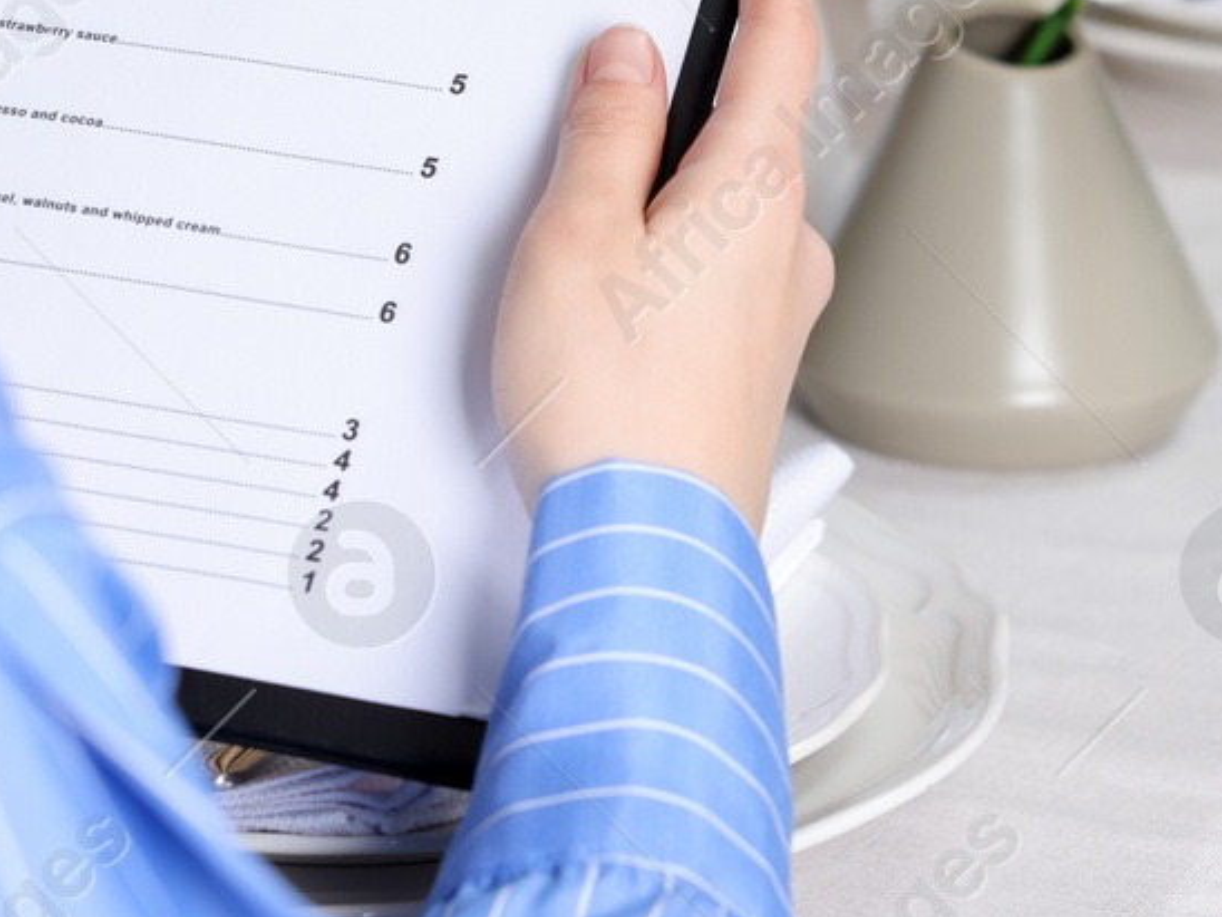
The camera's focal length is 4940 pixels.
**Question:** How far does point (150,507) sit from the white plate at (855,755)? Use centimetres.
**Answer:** 15.6cm.

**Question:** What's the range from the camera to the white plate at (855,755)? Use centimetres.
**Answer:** 100.3cm.

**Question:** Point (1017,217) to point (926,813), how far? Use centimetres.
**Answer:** 19.9cm.

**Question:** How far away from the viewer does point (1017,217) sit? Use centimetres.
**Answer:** 115.6cm.

